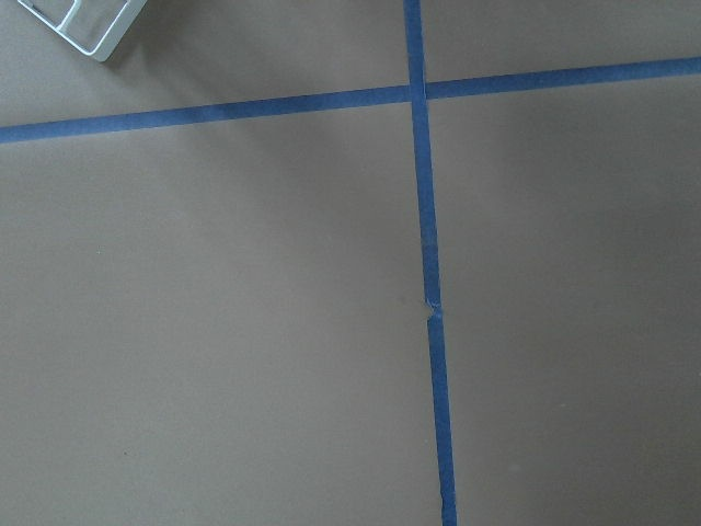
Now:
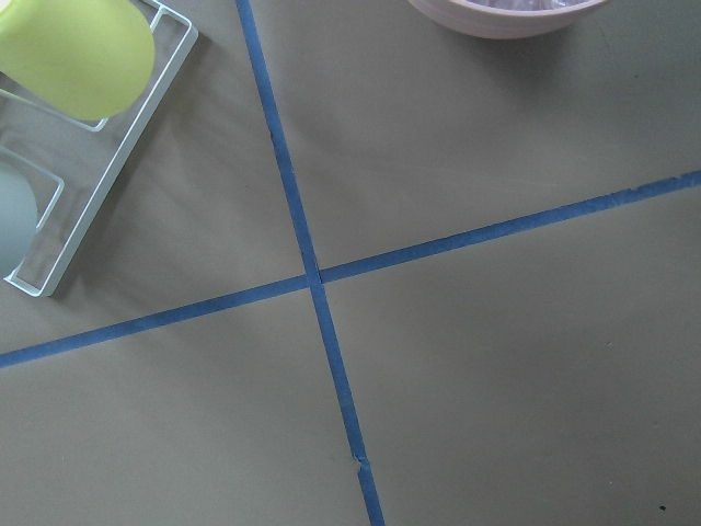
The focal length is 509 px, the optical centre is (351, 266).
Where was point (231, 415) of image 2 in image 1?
[297, 235]
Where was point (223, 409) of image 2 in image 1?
[289, 227]
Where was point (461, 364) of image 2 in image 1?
[568, 219]
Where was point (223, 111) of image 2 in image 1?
out of view
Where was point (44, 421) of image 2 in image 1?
[81, 208]
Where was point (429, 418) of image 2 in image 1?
[519, 273]
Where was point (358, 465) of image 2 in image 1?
[430, 311]
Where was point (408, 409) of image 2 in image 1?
[497, 260]
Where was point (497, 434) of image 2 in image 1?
[590, 303]
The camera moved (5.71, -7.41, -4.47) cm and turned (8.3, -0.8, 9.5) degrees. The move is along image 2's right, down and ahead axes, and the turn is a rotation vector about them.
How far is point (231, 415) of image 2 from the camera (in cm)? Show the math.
Match in image 1: (297, 235)
Lens distortion: small
Corrected for the turn = (297, 235) rotated by (-8.3, 0.8, -9.5) degrees = (306, 317)
Parallax in y = 317 - 415 = -98 px
Pixels from centre = 317 - 266 = 51 px
Depth = (focal length * move down - pixels from centre * move ahead) / parallax = (509 * (-7.41) - 51 * (-4.47)) / (-98) = (-3771.69 - (-227.97)) / (-98) = -3543.72 / (-98) = 36.2 cm
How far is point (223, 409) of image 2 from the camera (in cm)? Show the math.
Match in image 1: (289, 227)
Lens distortion: small
Corrected for the turn = (289, 227) rotated by (-8.3, 0.8, -9.5) degrees = (297, 311)
Parallax in y = 311 - 409 = -98 px
Pixels from centre = 311 - 266 = 45 px
Depth = (focal length * move down - pixels from centre * move ahead) / parallax = (509 * (-7.41) - 45 * (-4.47)) / (-98) = (-3771.69 - (-201.15)) / (-98) = -3570.54 / (-98) = 36.4 cm
